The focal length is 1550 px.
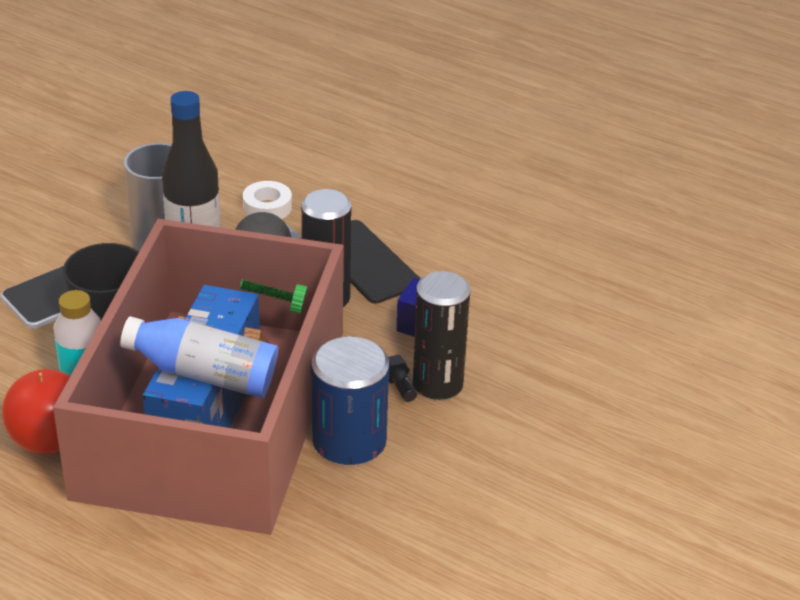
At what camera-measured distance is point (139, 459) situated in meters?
1.42

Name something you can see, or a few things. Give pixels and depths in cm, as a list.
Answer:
- bolt [401,378]: 159.1 cm

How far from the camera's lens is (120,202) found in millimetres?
1854

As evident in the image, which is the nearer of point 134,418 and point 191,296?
point 134,418

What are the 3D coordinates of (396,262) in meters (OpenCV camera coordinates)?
(-0.004, -0.043, 1.764)

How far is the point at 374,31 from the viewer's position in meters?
2.20

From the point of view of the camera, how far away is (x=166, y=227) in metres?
1.62

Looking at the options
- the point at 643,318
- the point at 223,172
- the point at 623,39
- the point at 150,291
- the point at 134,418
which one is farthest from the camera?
the point at 623,39

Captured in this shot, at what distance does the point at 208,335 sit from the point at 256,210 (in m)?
0.41

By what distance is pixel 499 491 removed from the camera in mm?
1497

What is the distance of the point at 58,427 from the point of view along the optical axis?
1411 mm

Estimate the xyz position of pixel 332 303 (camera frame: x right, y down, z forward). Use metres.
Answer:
(-0.069, 0.004, 1.586)

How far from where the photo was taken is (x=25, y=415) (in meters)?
1.47

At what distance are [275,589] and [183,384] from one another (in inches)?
8.42

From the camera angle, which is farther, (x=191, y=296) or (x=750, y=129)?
(x=750, y=129)

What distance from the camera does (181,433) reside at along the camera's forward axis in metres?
1.38

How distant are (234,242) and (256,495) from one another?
0.31 meters

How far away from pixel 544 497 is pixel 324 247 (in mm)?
343
